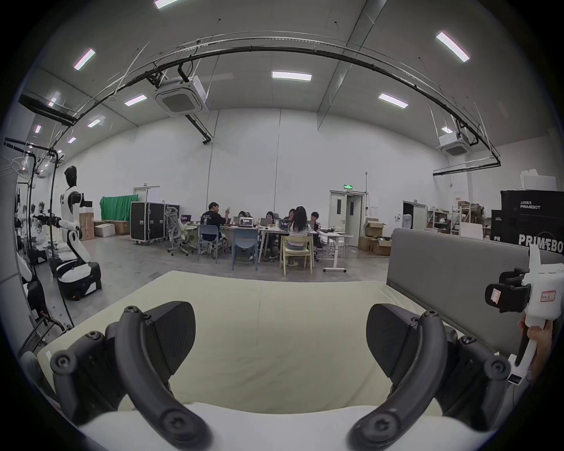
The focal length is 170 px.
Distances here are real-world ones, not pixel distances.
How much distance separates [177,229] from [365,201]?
6.447 metres

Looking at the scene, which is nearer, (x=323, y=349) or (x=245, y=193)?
(x=323, y=349)

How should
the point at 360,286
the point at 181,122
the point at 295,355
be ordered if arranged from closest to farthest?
the point at 295,355 < the point at 360,286 < the point at 181,122

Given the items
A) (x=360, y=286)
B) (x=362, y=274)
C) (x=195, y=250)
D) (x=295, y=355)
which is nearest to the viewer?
(x=295, y=355)

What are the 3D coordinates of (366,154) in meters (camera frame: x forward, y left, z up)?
(5.960, -3.468, 2.993)

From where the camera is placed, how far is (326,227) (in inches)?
238.13

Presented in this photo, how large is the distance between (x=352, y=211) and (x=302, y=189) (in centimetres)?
235.1

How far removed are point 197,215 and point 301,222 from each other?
4600 mm

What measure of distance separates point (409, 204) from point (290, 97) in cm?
696.3

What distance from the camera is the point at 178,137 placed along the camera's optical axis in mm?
5522

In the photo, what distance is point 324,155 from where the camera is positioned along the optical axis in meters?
5.877

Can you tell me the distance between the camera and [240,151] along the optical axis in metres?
5.719

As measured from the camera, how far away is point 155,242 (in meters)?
4.519

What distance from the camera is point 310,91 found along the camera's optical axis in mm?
4490

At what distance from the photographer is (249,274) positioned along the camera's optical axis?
2869mm

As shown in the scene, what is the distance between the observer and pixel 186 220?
3.863m

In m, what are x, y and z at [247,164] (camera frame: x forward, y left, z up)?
(5.762, 1.265, 2.276)

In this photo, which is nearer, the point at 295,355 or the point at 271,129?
the point at 295,355

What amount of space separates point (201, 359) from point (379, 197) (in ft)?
24.147

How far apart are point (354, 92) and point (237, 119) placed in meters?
4.527

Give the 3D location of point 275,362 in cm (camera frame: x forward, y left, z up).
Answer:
(49.9, 2.7, -51.9)

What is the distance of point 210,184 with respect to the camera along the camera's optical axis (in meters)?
5.746

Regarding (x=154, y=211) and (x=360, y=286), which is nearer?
(x=360, y=286)
